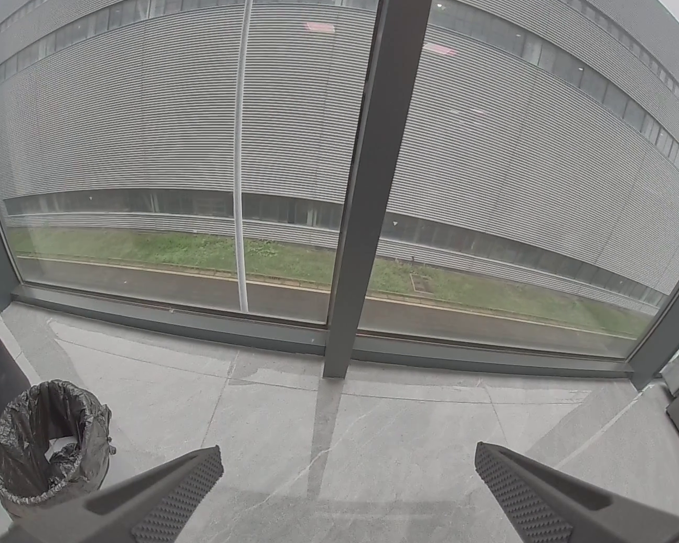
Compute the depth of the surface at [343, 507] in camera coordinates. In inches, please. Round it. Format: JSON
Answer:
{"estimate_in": 17}
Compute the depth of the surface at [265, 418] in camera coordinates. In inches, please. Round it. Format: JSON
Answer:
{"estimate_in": 23}
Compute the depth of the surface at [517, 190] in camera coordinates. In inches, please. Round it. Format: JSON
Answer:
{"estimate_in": 25}
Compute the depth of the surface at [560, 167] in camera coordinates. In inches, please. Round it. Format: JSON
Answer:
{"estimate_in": 23}
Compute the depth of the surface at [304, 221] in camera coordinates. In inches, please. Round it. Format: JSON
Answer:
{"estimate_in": 27}
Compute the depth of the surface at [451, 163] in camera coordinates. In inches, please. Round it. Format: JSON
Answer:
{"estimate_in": 24}
